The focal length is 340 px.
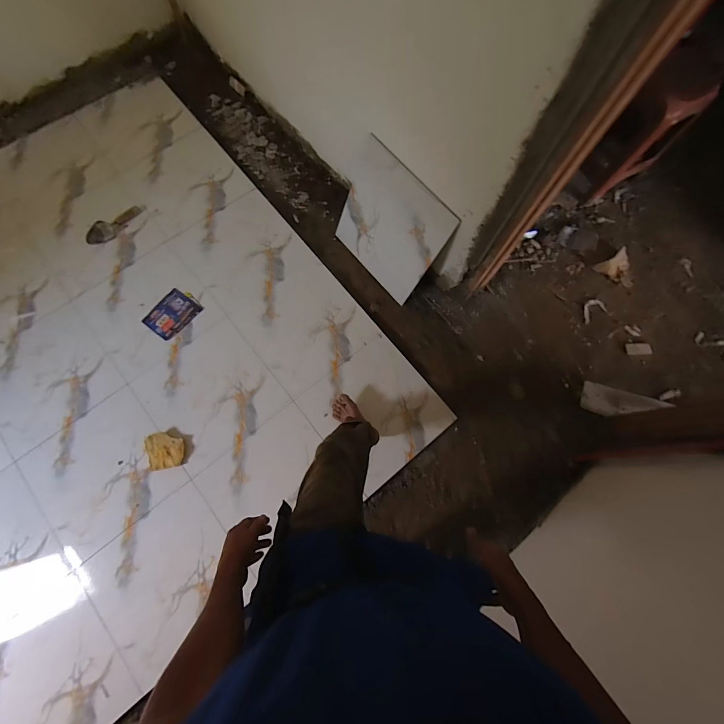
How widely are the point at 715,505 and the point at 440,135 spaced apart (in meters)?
1.358

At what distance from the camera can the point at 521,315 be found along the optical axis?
163.6 centimetres

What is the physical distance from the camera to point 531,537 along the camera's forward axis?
132.7 centimetres

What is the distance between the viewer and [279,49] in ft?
5.347

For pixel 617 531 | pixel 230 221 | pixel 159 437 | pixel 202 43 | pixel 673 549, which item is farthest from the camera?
pixel 202 43

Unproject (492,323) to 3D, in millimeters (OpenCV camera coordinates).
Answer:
(626, -187, 1636)

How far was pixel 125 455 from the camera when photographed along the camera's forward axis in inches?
53.78

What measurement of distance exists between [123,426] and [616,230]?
243.5 centimetres

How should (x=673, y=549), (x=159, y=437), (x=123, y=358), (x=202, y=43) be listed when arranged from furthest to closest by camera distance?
(x=202, y=43), (x=123, y=358), (x=159, y=437), (x=673, y=549)

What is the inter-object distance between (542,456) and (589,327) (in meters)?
0.660

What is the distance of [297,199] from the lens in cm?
174.4

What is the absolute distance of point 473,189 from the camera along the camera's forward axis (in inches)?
43.28

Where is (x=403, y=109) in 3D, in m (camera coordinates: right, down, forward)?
(0.149, -0.907, 1.222)

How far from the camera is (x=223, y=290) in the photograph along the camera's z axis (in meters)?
1.573

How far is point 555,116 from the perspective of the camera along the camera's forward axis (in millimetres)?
752

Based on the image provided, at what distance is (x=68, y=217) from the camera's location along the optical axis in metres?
1.668

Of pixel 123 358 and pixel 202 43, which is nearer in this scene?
pixel 123 358

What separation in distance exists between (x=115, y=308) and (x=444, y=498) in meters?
1.669

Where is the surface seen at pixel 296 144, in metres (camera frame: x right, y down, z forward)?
(-0.345, -1.157, 1.806)

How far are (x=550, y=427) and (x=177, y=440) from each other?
4.957 feet

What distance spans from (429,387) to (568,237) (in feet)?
3.361

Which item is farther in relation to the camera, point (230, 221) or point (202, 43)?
point (202, 43)

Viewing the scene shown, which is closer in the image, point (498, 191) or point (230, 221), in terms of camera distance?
point (498, 191)
